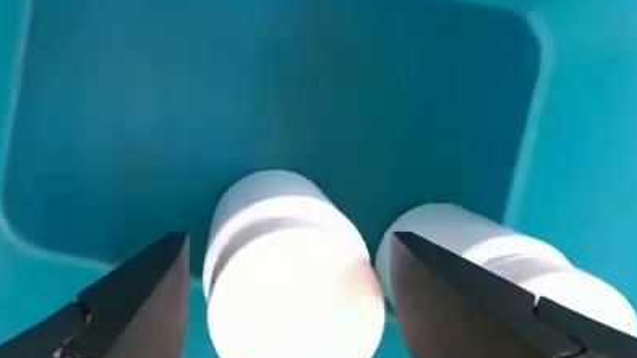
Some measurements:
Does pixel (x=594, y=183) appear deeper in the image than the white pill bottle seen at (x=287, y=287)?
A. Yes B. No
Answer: A
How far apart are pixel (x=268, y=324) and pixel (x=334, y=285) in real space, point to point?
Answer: 1.5 cm
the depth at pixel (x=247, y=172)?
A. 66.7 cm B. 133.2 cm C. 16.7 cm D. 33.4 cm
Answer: C
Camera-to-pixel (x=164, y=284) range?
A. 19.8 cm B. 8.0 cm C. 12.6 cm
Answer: B
